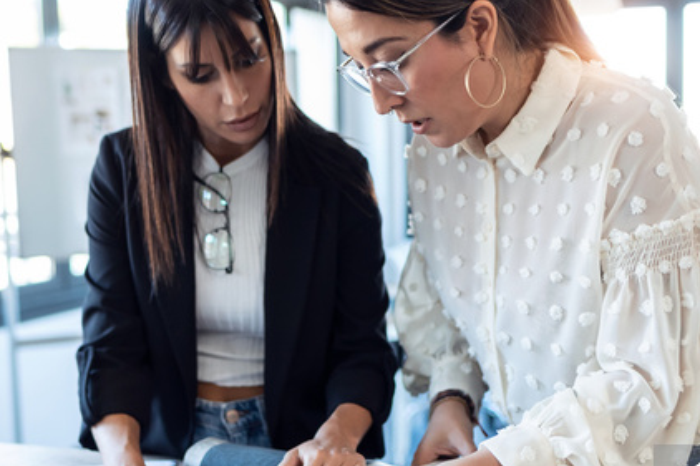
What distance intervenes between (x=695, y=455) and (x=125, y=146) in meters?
0.94

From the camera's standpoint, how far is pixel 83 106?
11.6ft

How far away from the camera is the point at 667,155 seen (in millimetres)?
1107

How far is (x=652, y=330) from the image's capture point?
1.06 meters

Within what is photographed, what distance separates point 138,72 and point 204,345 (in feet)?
1.39

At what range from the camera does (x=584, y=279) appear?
3.77ft

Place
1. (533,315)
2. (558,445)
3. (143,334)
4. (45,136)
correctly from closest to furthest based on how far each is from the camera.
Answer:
(558,445), (533,315), (143,334), (45,136)

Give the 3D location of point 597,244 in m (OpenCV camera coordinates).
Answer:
(0.30, 0.01, 1.13)

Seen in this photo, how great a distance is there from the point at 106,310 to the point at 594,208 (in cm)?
74

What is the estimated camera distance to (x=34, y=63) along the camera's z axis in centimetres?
344

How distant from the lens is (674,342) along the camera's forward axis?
1058 millimetres

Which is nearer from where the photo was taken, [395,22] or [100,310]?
[395,22]

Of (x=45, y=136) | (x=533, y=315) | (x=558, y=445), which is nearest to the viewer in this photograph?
(x=558, y=445)

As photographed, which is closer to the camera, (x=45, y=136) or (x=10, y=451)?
(x=10, y=451)

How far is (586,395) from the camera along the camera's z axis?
105 centimetres

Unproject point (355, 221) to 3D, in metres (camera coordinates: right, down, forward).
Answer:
(0.01, -0.02, 1.48)

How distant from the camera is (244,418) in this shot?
56.8 inches

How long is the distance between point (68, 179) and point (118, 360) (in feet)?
7.34

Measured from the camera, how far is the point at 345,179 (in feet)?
4.86

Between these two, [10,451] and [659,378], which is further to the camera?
[10,451]

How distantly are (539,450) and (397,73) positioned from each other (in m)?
0.48

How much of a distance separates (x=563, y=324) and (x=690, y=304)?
0.18 m

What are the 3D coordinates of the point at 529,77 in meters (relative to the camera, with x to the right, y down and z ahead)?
(0.24, -0.21, 1.27)
